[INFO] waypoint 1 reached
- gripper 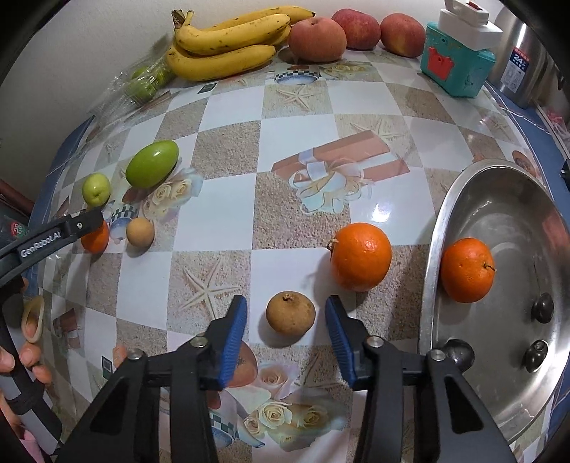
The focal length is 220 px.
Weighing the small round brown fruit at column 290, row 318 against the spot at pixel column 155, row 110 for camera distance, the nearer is the small round brown fruit at column 290, row 318.
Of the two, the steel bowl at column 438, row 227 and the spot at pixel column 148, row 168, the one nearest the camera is the steel bowl at column 438, row 227.
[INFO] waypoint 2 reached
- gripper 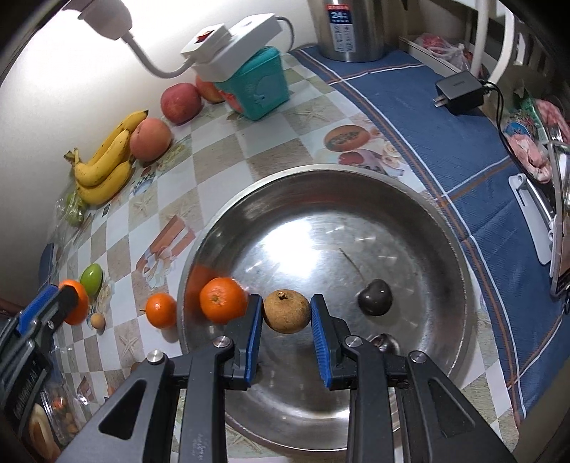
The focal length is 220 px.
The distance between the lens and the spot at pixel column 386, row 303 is 13.8cm.
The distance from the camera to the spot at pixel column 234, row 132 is 25.8cm.
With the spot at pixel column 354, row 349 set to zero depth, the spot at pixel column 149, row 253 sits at 16.2cm.
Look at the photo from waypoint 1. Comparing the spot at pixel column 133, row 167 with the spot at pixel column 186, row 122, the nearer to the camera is the spot at pixel column 133, row 167.
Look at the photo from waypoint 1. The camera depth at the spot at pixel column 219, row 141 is 17.8cm.
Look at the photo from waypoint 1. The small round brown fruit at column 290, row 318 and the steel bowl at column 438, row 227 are 9.3cm apart.
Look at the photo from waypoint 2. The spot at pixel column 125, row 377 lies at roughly 19.4cm from the camera.
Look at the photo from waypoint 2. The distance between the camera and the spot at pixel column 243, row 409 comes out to 13.9cm.
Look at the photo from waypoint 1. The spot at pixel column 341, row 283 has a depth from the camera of 11.2cm.
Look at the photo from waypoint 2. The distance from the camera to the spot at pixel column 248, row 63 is 17.7cm.
